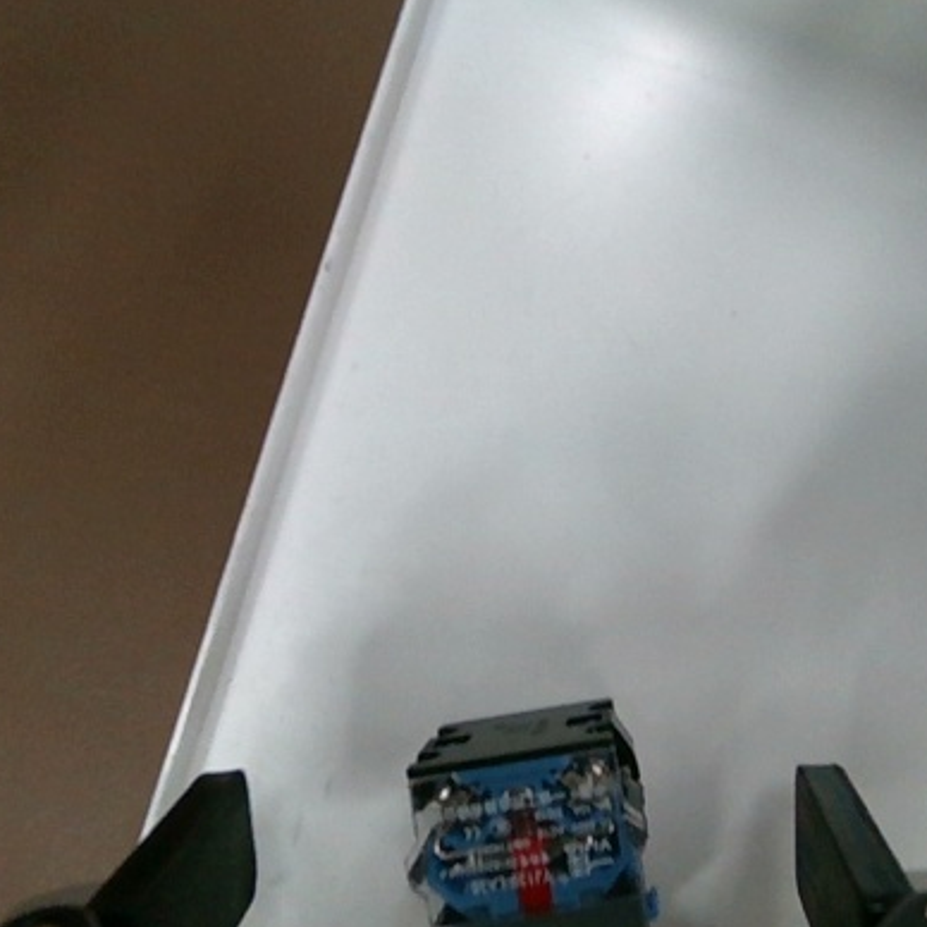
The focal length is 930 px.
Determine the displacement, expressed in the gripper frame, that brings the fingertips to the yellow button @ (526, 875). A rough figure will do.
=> 0 centimetres right, 1 centimetre down, 2 centimetres back
